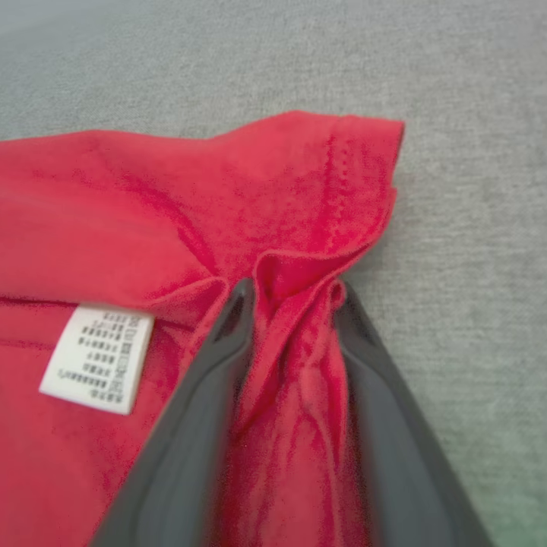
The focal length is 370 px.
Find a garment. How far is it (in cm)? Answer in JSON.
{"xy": [121, 219], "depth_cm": 11.4}
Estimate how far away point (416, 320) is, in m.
0.091
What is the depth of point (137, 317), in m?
0.094
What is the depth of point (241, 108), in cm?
15.0
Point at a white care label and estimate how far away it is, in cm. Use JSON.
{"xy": [91, 377], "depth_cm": 8.9}
